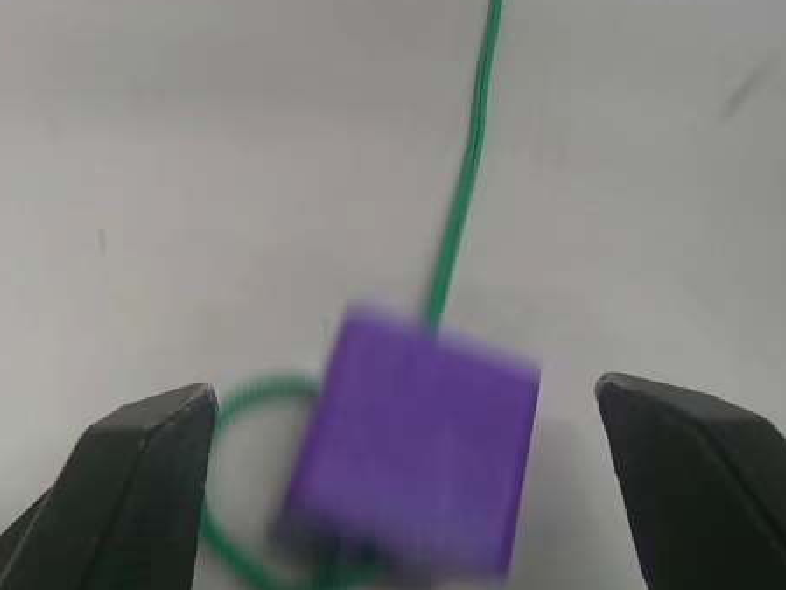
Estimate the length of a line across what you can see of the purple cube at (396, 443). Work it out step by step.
True size ≈ 3.0 cm
Edge pixels: (312, 417), (523, 484)
Size in pixels = √((523 - 312)² + (484 - 417)²) = 221 px
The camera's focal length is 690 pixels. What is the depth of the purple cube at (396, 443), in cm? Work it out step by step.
Depth = focal length × true size / size in pixels = 690 × 3.0 / 221 = 9.4 cm
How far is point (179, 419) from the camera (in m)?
0.08
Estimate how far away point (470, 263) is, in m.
0.13
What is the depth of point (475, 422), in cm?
9.4
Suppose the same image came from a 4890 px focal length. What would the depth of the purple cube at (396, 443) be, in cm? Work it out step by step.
Depth = focal length × true size / size in pixels = 4890 × 3.0 / 221 = 66.4 cm
